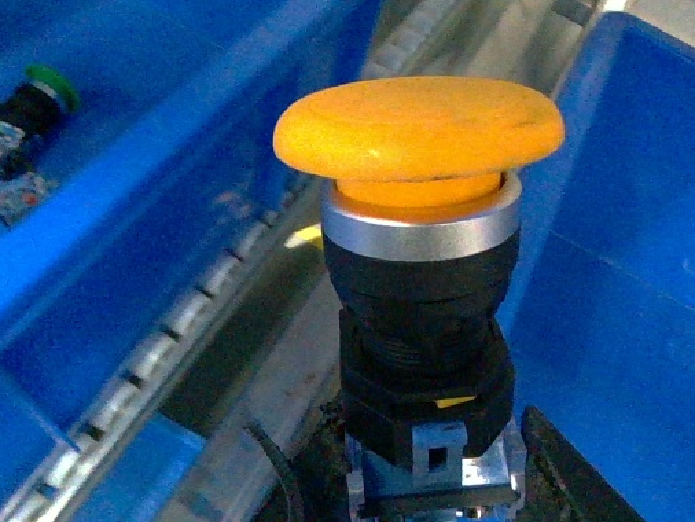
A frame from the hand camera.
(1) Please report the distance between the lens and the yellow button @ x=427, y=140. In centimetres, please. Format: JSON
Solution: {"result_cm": 6.4}
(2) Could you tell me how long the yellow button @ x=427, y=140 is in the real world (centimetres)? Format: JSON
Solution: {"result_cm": 3.8}
